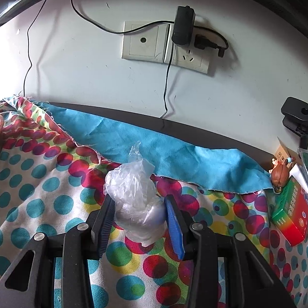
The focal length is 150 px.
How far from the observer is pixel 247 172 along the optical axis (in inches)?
7.93

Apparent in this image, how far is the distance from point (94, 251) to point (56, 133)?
23.7 cm

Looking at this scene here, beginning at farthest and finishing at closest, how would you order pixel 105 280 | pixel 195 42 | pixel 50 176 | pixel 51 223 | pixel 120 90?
pixel 120 90 → pixel 195 42 → pixel 50 176 → pixel 51 223 → pixel 105 280

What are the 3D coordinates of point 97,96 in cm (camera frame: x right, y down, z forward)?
(-12.9, -13.5, 31.1)

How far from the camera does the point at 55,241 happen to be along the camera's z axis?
58mm

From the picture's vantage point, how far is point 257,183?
0.610 feet

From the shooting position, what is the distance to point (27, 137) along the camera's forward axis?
200 millimetres

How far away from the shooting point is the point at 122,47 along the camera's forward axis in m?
0.230

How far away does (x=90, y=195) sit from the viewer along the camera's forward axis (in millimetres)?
146

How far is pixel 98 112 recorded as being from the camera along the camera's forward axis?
0.299 m

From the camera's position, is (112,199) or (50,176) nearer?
(112,199)

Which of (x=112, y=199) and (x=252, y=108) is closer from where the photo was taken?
(x=112, y=199)

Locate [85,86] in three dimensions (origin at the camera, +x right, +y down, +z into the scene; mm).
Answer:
(-155, -160, 299)

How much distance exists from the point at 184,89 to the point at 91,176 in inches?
9.14

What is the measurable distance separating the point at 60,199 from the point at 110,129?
0.146 m

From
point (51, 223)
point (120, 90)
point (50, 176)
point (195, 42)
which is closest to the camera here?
point (51, 223)

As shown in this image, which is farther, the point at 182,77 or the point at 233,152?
the point at 182,77

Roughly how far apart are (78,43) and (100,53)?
0.217 feet

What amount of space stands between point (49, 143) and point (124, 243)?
0.645 feet

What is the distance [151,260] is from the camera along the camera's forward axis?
108 mm

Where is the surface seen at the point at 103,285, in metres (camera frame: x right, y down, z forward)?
(-0.038, 0.108, 0.081)

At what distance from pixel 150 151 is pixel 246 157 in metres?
0.154

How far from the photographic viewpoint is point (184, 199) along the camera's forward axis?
16.5cm
